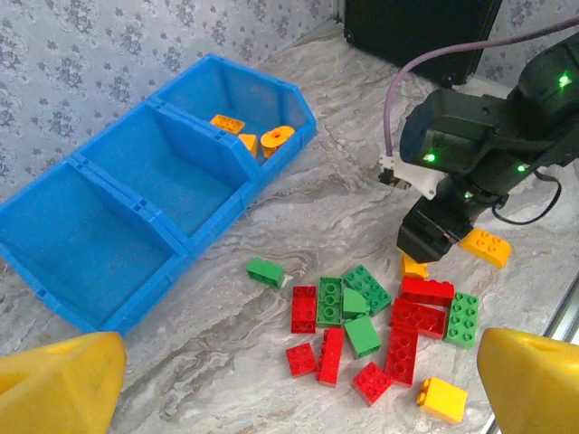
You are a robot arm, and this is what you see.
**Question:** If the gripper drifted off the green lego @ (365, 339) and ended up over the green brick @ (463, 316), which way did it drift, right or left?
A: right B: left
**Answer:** A

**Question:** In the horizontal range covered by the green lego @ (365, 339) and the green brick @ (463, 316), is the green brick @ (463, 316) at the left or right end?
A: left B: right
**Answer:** B

